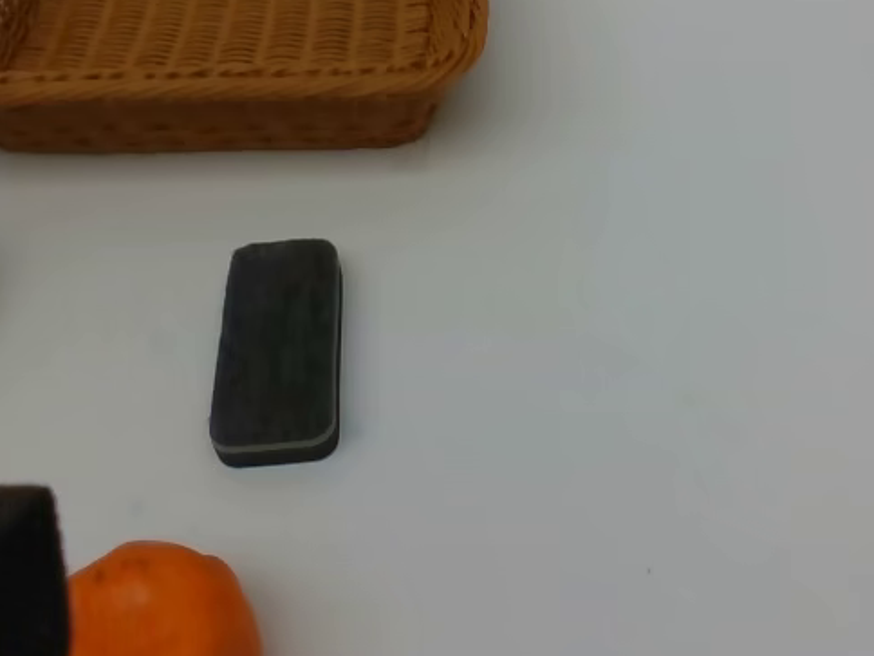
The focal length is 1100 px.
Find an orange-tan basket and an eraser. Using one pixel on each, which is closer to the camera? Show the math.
Orange-tan basket: at (192, 13), depth ≈ 64.3 cm
Eraser: at (277, 349), depth ≈ 45.1 cm
Comparison: 45.1 < 64.3
Answer: eraser
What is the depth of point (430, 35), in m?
0.613
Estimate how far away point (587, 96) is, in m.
0.579
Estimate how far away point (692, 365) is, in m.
0.459
